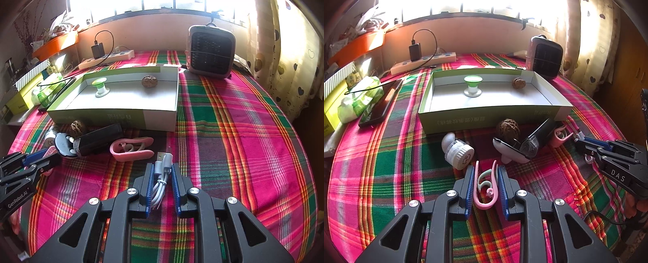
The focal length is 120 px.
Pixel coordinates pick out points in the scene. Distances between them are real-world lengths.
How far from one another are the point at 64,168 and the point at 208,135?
0.671 feet

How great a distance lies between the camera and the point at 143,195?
0.244 feet

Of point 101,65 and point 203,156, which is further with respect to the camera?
point 101,65

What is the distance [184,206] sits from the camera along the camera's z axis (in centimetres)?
6.9

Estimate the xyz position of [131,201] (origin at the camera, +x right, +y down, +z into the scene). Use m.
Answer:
(-0.019, 0.043, 0.071)

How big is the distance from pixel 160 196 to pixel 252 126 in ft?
0.587

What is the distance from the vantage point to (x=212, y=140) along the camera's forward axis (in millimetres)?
153

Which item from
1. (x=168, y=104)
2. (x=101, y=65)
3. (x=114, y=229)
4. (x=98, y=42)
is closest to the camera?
(x=114, y=229)

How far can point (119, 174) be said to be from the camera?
128mm

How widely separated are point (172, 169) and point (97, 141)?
88 millimetres

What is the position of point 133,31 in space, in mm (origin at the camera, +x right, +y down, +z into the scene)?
(-131, -485, 418)

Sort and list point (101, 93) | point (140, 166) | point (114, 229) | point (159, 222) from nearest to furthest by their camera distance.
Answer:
point (114, 229) < point (159, 222) < point (140, 166) < point (101, 93)

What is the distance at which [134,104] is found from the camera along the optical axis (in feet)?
0.666

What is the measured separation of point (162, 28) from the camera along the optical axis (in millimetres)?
402

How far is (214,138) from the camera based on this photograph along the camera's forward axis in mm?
155

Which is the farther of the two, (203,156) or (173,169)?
(203,156)

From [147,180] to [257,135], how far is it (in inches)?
6.98

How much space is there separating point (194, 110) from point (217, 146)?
7.1cm

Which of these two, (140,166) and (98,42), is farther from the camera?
(98,42)

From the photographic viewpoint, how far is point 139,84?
24.5cm

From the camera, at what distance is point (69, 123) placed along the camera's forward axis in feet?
0.583

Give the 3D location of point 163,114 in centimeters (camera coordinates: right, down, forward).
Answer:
(0.2, -2.4, 13.9)

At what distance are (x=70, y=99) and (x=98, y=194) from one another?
9.09 inches
